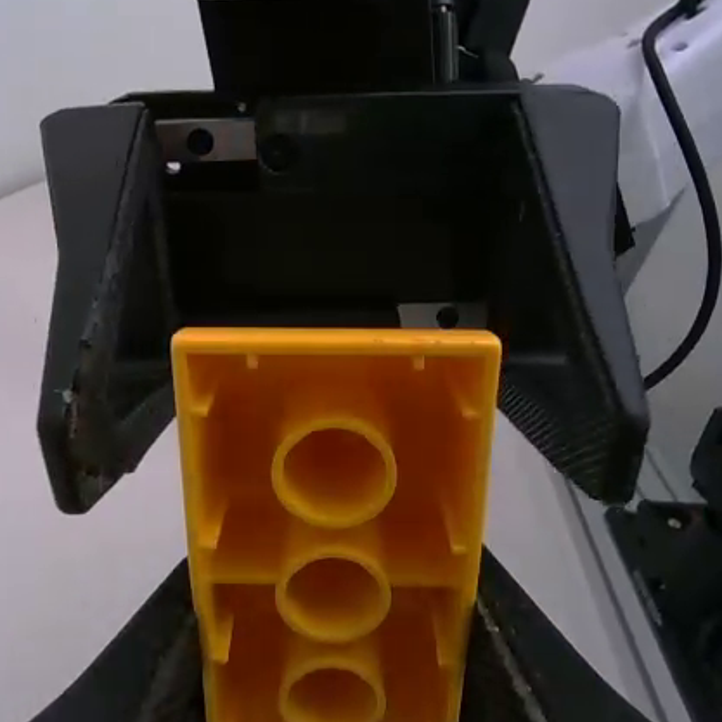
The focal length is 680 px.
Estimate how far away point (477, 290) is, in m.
0.161
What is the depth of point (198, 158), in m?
0.149
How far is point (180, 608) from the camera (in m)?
0.074
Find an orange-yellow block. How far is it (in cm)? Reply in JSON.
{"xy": [336, 445], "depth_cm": 8.0}
